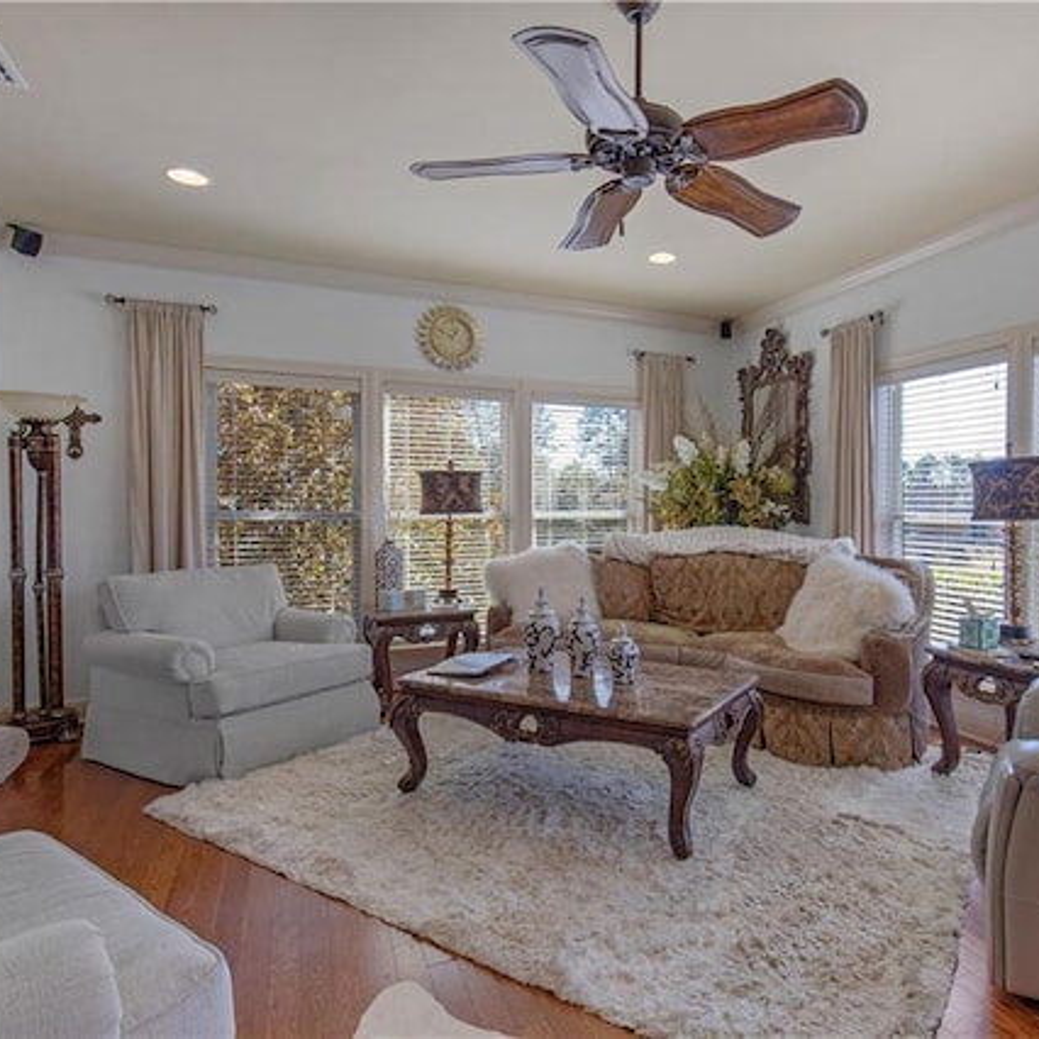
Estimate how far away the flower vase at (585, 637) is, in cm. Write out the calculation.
Endpoints: (583, 598), (583, 677)
True size ≈ 33.3 cm
Size in the image = 677 - 598 = 79 px
Focal length ≈ 740 px
Depth = focal length * true size / size in the image = 740 * 33.3 / 79 = 311.9 cm
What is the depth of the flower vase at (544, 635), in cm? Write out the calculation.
Endpoints: (542, 588), (542, 673)
True size ≈ 36.9 cm
Size in the image = 673 - 588 = 85 px
Depth = focal length * true size / size in the image = 740 * 36.9 / 85 = 321.2 cm
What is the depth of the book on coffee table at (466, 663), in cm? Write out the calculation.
Endpoints: (434, 665), (510, 664)
True size ≈ 32.6 cm
Size in the image = sqrt((510 - 434)^2 + (665 - 664)^2) = 76 px
Depth = focal length * true size / size in the image = 740 * 32.6 / 76 = 317.4 cm
